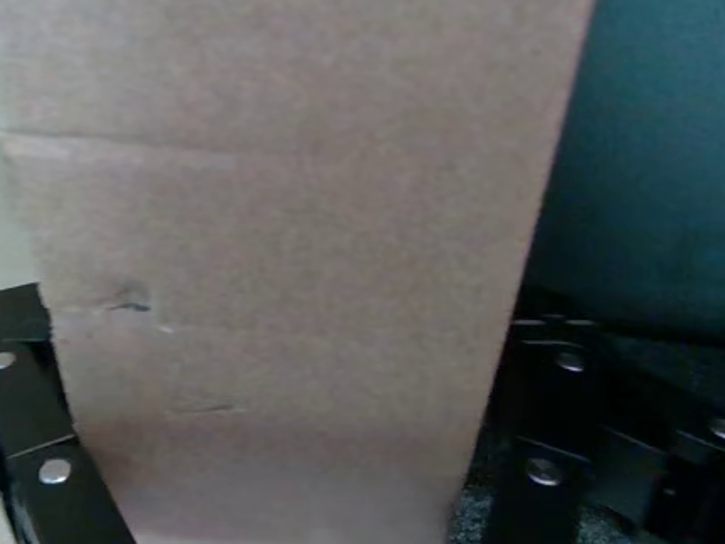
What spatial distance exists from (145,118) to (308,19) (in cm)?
2.3

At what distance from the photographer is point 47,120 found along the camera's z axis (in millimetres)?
86

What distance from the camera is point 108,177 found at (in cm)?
9.1

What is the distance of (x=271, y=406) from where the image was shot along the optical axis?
0.11 m

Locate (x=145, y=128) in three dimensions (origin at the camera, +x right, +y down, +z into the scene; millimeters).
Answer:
(-27, -18, 88)

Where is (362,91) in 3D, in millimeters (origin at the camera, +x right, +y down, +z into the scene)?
(0, -22, 88)

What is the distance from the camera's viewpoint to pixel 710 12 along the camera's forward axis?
7.70 inches

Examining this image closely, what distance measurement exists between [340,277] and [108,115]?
1.50 inches

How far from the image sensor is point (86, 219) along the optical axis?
9.4 cm

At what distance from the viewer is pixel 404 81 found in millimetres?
88

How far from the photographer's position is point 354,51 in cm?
8.5

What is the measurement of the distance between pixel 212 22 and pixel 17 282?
0.491 feet

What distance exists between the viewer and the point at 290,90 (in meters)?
0.09

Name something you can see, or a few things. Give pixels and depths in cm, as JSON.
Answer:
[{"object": "box", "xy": [278, 213], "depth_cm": 9.6}]

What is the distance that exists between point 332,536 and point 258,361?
0.135 feet
